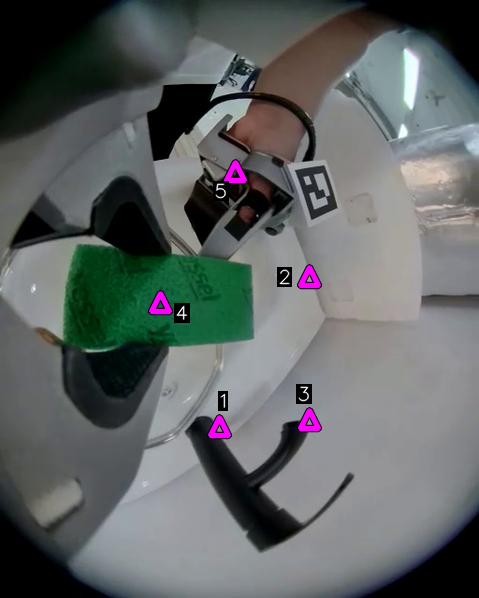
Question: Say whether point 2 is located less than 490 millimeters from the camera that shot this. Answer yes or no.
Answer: yes

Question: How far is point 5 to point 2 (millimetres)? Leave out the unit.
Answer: 267

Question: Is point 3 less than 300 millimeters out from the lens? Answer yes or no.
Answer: yes

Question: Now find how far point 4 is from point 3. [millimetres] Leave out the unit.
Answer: 273

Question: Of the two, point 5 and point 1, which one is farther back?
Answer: point 1

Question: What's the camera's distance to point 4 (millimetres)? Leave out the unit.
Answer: 86

